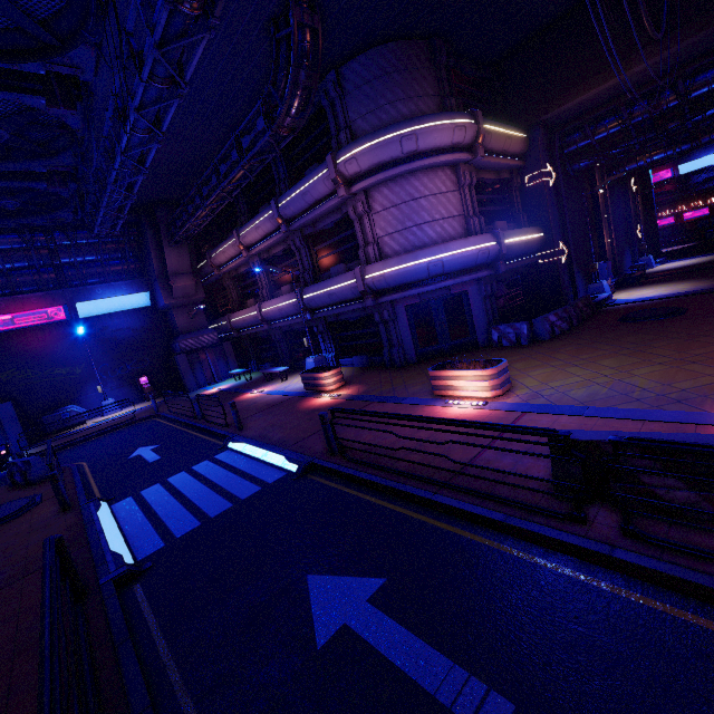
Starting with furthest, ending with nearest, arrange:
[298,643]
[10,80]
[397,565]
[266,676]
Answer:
[10,80]
[397,565]
[298,643]
[266,676]

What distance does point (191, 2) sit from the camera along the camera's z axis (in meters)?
7.33

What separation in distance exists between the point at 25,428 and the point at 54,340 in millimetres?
5957

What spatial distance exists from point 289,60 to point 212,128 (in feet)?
21.4

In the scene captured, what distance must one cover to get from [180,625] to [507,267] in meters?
16.2

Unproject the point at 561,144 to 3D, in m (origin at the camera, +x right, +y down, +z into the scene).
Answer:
(10.88, -11.29, 18.97)

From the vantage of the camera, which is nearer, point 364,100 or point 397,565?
point 397,565

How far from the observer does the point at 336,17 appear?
12.1m

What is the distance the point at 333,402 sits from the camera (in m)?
13.2

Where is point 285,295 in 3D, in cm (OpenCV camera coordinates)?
(-413, -356, 2050)

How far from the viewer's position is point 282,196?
58.2ft

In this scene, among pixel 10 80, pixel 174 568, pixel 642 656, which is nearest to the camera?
pixel 642 656

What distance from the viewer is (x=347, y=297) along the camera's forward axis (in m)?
16.6

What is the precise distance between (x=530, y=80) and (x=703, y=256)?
21.7m

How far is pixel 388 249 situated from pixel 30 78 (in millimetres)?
12483

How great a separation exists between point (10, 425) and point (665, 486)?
27.4m

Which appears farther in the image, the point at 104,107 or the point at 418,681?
the point at 104,107

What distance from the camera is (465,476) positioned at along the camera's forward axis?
20.3 ft

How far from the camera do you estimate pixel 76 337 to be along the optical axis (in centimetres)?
2461

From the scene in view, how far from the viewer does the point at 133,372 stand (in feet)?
87.6

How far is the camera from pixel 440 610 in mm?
4047

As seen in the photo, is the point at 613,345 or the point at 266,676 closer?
the point at 266,676

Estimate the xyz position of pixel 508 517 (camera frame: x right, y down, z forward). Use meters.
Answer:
(2.10, 2.23, 4.96)
